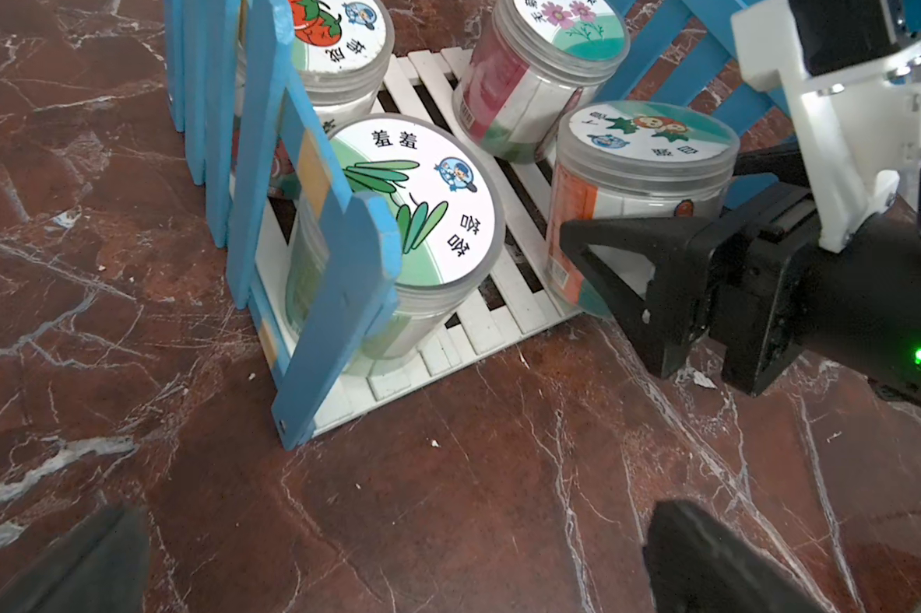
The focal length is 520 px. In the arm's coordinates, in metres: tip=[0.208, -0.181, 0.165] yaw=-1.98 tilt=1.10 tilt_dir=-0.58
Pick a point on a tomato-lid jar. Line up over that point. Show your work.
Tomato-lid jar: at (323, 20)
Spot straight below the gripper: (279, 582)
Error right in the picture ≈ -0.018 m (measured in the arm's xy plane; from this camera angle, the point appears right of the landing spot)
Error up in the picture ≈ 0.204 m
Picture right, in the arm's axes = (cos(yaw), sin(yaw)) = (cos(-1.98), sin(-1.98)) = (-0.398, -0.917)
Picture up, in the arm's axes = (-sin(yaw), cos(yaw)) = (0.917, -0.398)
Move = error right × picture right + error up × picture up = -0.018 × (-0.398, -0.917) + 0.204 × (0.917, -0.398) = (0.194, -0.065) m
Target = tip + move = (0.208, -0.181) + (0.194, -0.065) = (0.402, -0.246) m
Length of the move = √(0.194² + (-0.065)²) = 0.205 m
Lined up before moving (within 0.02 m)? 0.205 ≥ 0.02, so no
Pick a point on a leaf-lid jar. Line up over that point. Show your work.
Leaf-lid jar: at (412, 204)
Spot straight below the gripper: (279, 582)
Error right in the picture ≈ 0.024 m
Error up in the picture ≈ 0.113 m
Picture right, in the arm's axes = (cos(yaw), sin(yaw)) = (cos(-1.98), sin(-1.98)) = (-0.398, -0.917)
Picture up, in the arm's axes = (-sin(yaw), cos(yaw)) = (0.917, -0.398)
Move = error right × picture right + error up × picture up = 0.024 × (-0.398, -0.917) + 0.113 × (0.917, -0.398) = (0.094, -0.067) m
Target = tip + move = (0.208, -0.181) + (0.094, -0.067) = (0.302, -0.248) m
Length of the move = √(0.094² + (-0.067)²) = 0.115 m
Lined up before moving (within 0.02 m)? 0.115 ≥ 0.02, so no
